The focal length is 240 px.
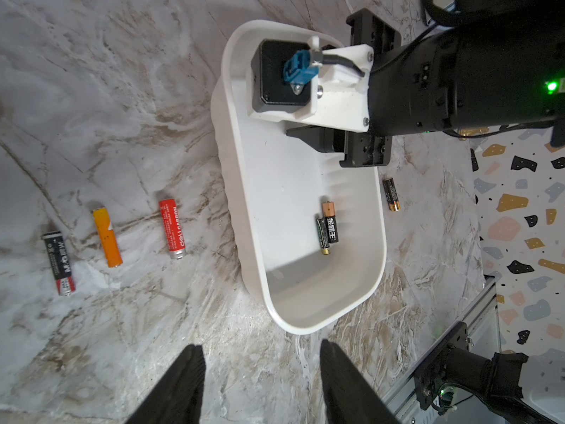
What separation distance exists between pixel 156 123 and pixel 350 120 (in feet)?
0.530

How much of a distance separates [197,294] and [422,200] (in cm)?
42.8

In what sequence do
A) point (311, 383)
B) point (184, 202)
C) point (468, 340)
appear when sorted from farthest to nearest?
point (468, 340), point (311, 383), point (184, 202)

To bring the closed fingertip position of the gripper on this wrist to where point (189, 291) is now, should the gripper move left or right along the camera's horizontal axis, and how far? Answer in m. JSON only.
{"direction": "left", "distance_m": 0.079}

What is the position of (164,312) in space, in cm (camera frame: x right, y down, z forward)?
(-10.5, 8.3, 19.9)

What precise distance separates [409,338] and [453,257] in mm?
213

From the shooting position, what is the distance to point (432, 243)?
47.9cm

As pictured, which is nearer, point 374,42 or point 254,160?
point 374,42

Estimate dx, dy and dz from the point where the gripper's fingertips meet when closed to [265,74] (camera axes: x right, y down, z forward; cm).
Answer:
(-0.3, -12.9, 4.9)

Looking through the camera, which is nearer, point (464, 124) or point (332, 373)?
point (332, 373)

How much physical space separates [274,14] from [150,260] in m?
0.286

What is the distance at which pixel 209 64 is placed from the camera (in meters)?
0.234

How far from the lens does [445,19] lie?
0.423 feet

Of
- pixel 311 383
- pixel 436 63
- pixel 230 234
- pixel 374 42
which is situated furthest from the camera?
pixel 311 383

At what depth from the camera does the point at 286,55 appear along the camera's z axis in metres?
0.146

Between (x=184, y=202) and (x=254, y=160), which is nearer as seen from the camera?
(x=184, y=202)

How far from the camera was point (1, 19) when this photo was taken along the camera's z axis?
149mm

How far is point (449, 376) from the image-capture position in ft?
1.491

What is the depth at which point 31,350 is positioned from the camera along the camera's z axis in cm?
14.8

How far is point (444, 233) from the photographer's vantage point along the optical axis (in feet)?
1.670

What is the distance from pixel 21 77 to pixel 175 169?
113 millimetres

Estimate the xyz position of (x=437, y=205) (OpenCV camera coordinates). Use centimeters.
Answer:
(30.1, -1.1, 49.5)

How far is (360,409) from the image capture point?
6.1 cm

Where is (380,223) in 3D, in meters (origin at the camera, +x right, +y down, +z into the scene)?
(0.104, 0.013, 0.268)

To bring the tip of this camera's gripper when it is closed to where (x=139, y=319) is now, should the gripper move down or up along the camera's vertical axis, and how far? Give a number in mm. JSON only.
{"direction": "down", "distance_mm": 31}

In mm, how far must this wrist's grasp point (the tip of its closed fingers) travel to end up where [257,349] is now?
180

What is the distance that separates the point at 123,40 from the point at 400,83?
0.216 metres
